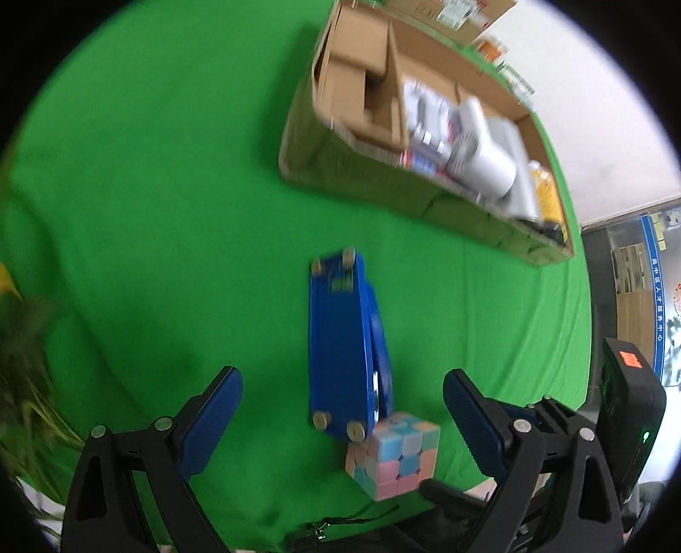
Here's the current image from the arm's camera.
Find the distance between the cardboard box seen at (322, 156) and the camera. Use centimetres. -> 16.5
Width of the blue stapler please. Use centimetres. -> 5.9
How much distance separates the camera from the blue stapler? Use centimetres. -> 17.4
